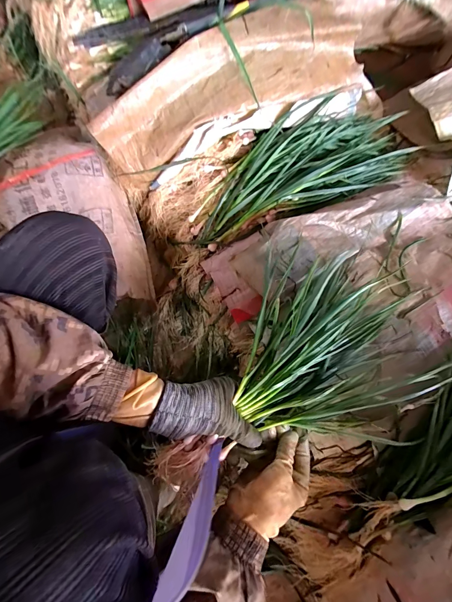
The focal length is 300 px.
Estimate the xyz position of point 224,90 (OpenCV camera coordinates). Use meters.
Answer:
(-0.003, -0.403, 0.580)

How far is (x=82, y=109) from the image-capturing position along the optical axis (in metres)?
0.716

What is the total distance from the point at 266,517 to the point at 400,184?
2.287 ft

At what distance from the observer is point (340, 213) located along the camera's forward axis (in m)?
0.589

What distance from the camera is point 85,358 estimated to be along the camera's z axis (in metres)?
0.287

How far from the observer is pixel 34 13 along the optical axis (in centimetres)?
67.2

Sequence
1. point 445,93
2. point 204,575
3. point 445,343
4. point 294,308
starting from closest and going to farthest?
point 204,575
point 294,308
point 445,343
point 445,93

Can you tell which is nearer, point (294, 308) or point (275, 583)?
point (294, 308)

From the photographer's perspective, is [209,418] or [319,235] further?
[319,235]

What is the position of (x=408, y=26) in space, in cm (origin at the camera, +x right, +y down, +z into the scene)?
(52.6, -79.0, 87.4)

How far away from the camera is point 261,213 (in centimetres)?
63.3

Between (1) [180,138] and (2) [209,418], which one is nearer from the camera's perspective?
(2) [209,418]

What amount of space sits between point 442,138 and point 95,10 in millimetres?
831

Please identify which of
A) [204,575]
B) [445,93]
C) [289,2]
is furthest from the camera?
[445,93]

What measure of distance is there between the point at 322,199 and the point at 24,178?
2.009 ft

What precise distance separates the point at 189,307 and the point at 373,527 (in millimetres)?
483

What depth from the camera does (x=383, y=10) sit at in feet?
2.705

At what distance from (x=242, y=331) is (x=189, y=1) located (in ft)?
2.453

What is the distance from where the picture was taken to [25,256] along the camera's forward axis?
306 millimetres

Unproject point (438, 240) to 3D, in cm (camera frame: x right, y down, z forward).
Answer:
(42.2, -11.9, 60.2)

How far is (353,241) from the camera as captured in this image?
22.61 inches

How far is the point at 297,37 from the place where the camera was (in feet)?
1.833

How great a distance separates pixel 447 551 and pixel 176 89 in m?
0.834
